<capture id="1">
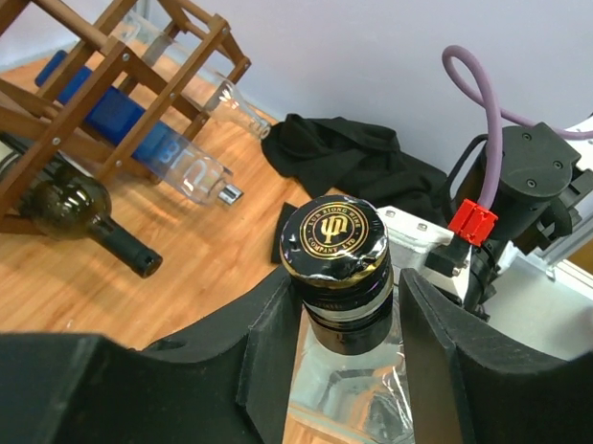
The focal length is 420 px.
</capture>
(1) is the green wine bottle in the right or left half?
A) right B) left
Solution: B
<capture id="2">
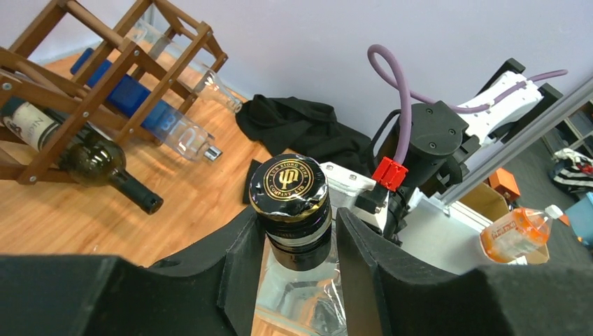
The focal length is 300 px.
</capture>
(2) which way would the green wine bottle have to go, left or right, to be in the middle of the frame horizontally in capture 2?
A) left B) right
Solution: B
